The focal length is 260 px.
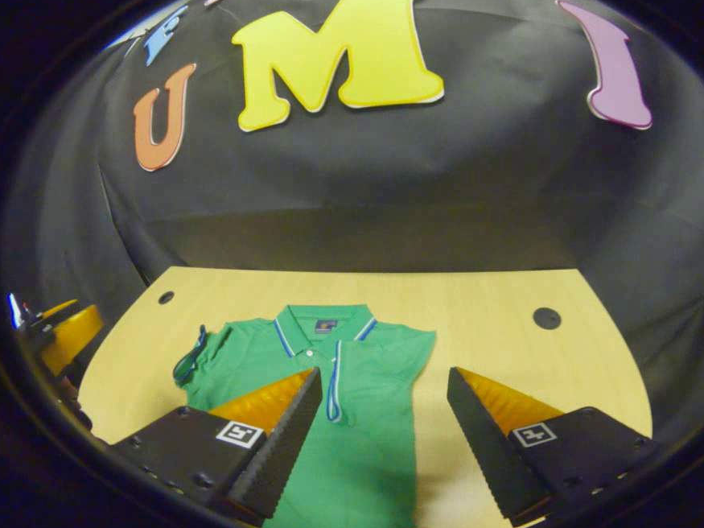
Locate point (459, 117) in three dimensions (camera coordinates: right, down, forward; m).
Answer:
(0.135, -0.222, 0.267)

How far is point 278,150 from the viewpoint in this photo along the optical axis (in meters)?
0.37

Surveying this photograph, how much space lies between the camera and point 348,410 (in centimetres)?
27.4

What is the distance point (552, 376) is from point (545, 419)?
28.6 cm

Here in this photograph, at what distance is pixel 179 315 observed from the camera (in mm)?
485

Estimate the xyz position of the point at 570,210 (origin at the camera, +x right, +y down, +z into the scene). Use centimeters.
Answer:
(36.3, -10.4, 31.0)

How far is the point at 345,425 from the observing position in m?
0.25

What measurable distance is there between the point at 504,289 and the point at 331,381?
35.7 cm

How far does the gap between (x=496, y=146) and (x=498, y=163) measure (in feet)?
0.10

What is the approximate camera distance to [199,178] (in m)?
0.44

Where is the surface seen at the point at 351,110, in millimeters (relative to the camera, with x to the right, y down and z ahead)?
(-9, -247, 308)

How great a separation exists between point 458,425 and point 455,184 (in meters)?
0.37

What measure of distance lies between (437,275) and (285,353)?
1.087 feet

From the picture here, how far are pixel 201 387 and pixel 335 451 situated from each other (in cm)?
24.4

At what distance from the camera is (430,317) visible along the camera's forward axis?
0.40m

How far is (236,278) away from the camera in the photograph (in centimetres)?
59.3

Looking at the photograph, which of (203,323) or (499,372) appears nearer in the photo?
(499,372)

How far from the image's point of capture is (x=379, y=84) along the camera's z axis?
271 millimetres

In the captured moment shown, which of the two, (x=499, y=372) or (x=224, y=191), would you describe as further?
(x=224, y=191)

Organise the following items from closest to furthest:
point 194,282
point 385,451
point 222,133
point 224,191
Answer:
point 385,451 < point 222,133 < point 224,191 < point 194,282

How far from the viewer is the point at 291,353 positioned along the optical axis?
374 mm

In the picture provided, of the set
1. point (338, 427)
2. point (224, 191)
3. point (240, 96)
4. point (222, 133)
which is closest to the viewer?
point (338, 427)

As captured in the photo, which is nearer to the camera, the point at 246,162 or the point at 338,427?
the point at 338,427
